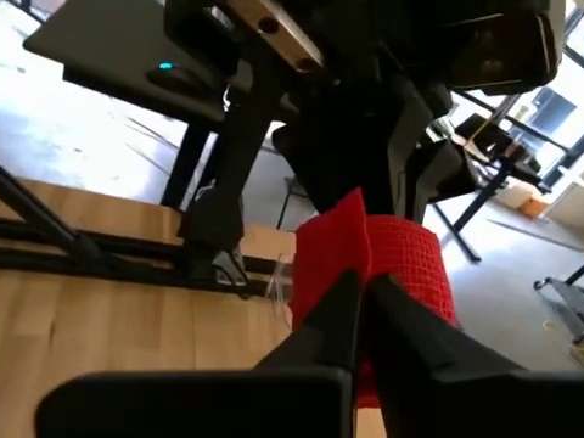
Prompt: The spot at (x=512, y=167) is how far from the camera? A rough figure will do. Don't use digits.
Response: Two hundred forty-seven centimetres.

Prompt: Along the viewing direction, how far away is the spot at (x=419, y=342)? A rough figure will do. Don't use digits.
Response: Six centimetres.

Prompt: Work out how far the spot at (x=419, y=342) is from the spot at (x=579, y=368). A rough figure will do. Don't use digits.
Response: Three hundred twenty-three centimetres.

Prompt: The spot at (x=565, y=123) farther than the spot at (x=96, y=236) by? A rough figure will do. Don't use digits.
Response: Three hundred sixty centimetres.

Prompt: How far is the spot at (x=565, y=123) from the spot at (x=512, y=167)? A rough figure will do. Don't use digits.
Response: Two hundred fifty-one centimetres.

